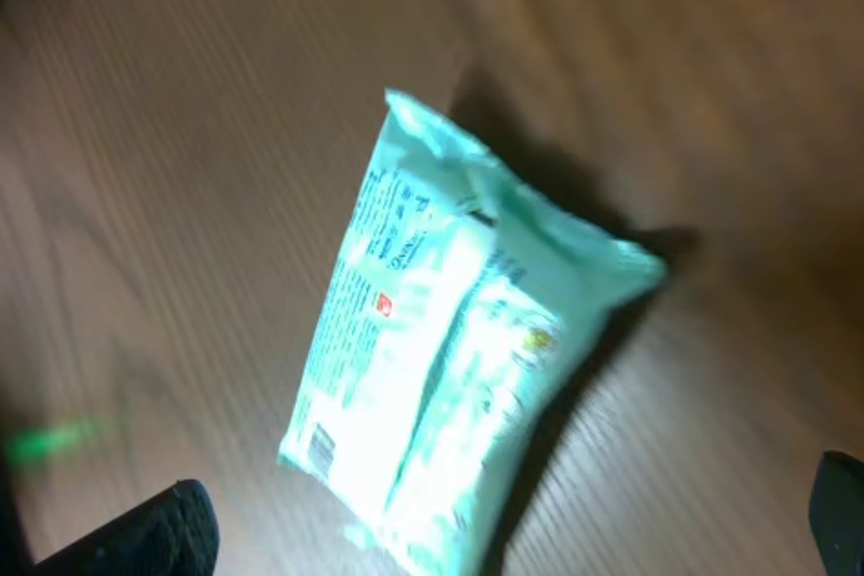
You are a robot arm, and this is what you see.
1. how far is the hand from the green packet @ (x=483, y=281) at the finger tips
1. 0.030 m
2. 0.059 m
3. 0.015 m
2
